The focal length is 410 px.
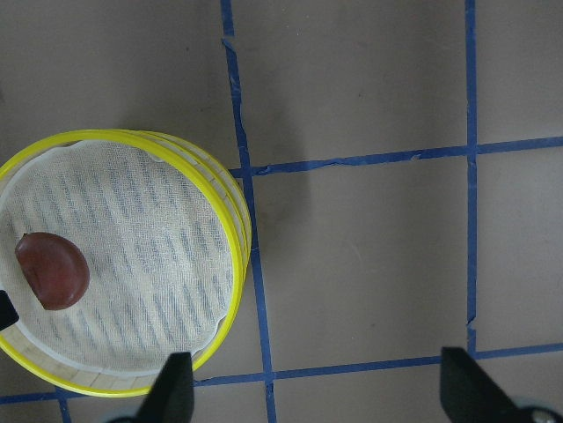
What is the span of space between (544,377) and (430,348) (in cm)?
14.4

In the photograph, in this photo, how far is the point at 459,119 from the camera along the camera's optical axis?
0.418 m

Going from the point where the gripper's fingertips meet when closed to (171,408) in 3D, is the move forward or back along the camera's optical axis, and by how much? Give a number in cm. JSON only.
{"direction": "back", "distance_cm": 4.1}

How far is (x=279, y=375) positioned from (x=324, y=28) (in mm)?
379

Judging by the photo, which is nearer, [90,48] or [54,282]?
[54,282]

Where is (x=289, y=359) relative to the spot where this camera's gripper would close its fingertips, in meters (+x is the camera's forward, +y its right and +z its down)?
(0.311, -0.004, 0.113)

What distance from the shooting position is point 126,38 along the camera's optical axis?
39.9 centimetres

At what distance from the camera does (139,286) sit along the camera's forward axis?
1.182 ft

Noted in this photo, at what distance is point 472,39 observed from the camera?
1.319 feet

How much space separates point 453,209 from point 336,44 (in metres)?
0.210

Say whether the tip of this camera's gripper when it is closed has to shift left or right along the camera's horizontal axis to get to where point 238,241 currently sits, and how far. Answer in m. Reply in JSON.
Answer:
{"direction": "left", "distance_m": 0.047}

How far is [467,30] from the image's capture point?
401 mm

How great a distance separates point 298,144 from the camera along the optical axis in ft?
1.381

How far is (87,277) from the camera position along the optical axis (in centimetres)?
35.2

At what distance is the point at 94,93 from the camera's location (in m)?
0.409

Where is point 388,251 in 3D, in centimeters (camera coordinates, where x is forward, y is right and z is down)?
(44.6, 11.4, 4.4)

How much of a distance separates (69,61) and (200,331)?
11.52 inches

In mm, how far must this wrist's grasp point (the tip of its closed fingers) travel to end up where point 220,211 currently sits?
172

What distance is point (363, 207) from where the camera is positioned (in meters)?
0.435

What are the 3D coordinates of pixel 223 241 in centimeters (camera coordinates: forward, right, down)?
(35.0, -5.1, 2.5)

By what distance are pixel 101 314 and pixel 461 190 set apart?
37.5cm

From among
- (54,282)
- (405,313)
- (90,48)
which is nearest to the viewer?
(54,282)

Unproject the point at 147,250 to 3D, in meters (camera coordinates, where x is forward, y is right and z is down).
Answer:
(0.354, -0.117, 0.034)

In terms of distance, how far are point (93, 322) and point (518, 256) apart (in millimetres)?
439

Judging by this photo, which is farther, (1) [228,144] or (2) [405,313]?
(2) [405,313]

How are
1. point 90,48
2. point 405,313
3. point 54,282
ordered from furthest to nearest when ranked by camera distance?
point 405,313 → point 90,48 → point 54,282

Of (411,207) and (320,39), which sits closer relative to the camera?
(320,39)
